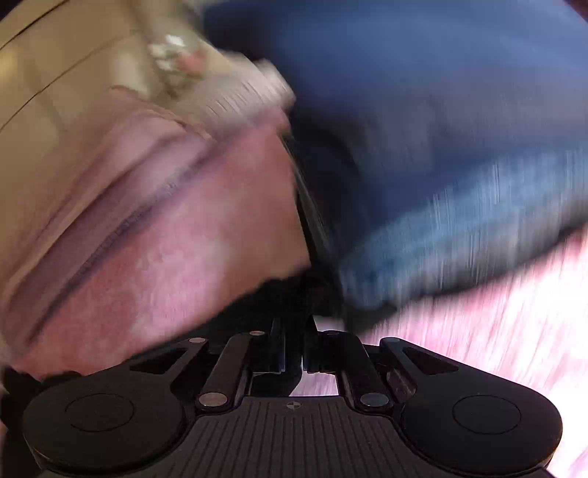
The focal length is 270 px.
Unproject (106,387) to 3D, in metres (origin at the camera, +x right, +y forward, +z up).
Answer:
(-0.048, 0.055, -0.034)

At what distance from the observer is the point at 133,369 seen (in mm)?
69

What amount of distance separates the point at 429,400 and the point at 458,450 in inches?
0.69

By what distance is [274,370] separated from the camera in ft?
0.311

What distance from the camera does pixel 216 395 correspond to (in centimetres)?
6.0

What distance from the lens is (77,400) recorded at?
0.154 ft

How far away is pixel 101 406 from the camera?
4.8 cm

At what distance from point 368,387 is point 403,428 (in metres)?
0.016

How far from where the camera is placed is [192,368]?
0.075 meters

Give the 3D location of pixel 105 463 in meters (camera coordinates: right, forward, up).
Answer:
(-0.034, 0.032, -0.038)

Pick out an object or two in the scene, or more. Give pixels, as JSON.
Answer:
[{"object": "blue ribbed garment", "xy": [440, 166]}]

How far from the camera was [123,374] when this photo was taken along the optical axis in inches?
2.45

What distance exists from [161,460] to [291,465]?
25 mm

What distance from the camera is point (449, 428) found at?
0.043 metres

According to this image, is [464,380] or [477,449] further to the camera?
[464,380]
